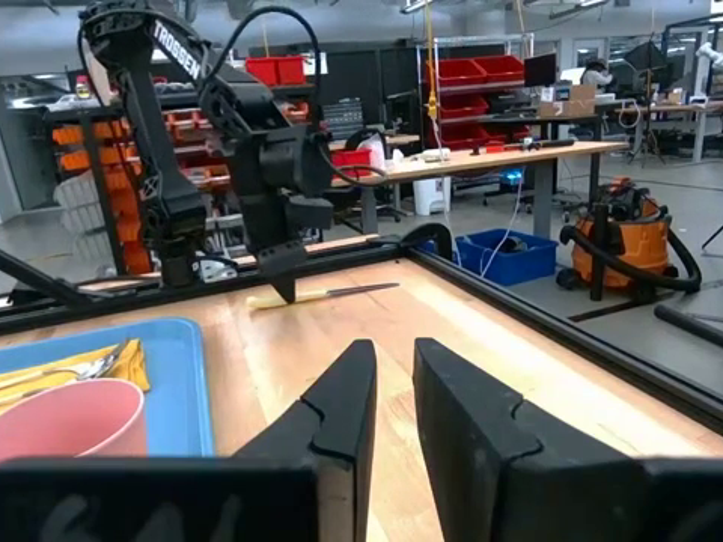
which farther the point at (469,333) vs the point at (422,158) = point at (422,158)
shallower of the point at (264,178) and the point at (404,136) = point at (264,178)
closest between the point at (344,455) and the point at (71,158) = point at (344,455)
true distance the point at (404,136) to the point at (122,258) (m) = 2.08
the point at (469,333) ↔ the point at (422,158) distance (m) = 2.07
